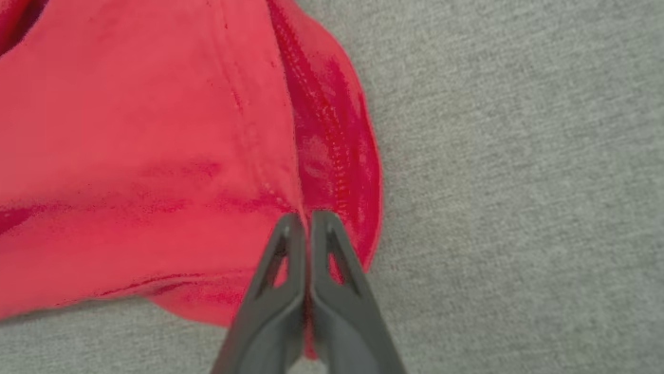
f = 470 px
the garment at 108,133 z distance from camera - 16 cm.
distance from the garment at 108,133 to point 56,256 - 5 cm.
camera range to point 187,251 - 15 cm.
